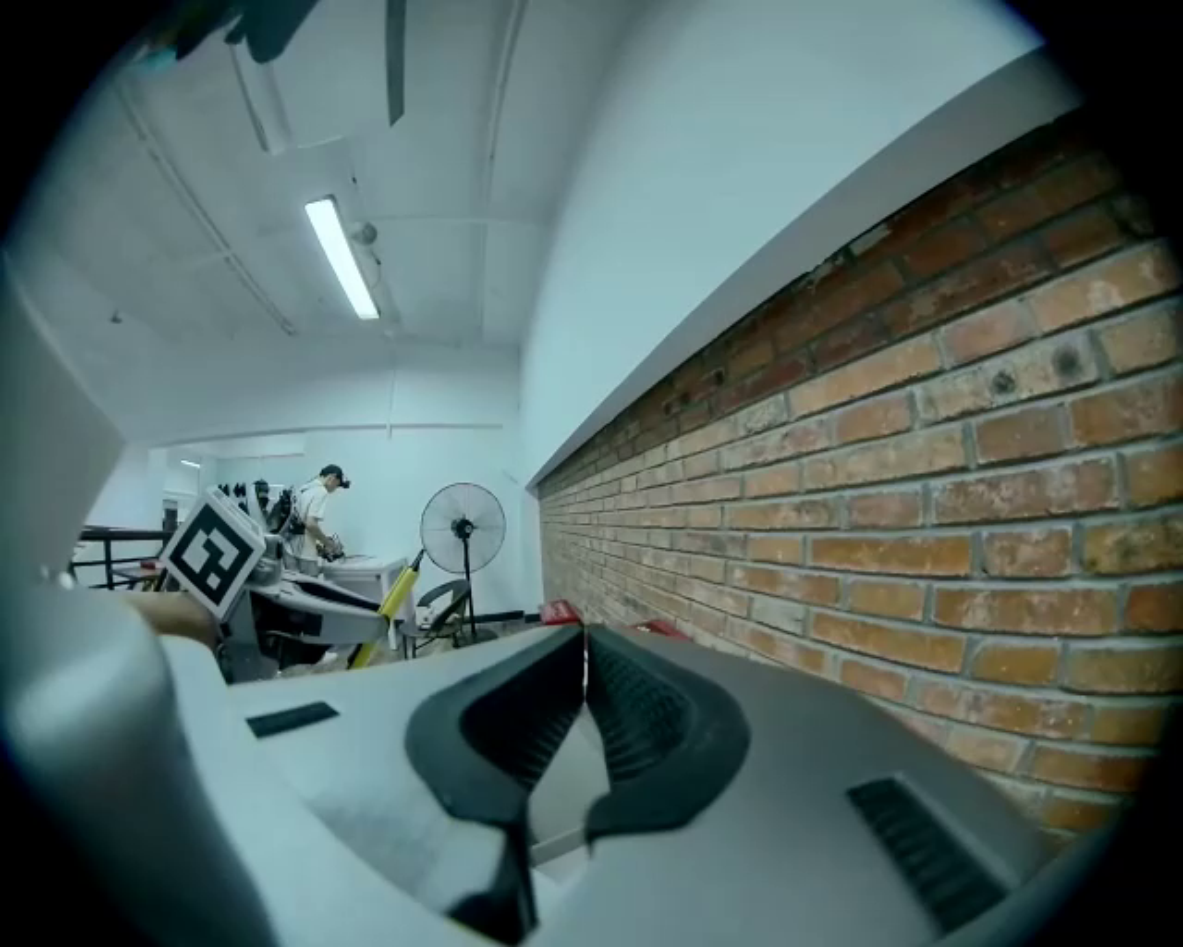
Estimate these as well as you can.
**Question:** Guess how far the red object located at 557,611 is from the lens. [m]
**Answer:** 1.510 m

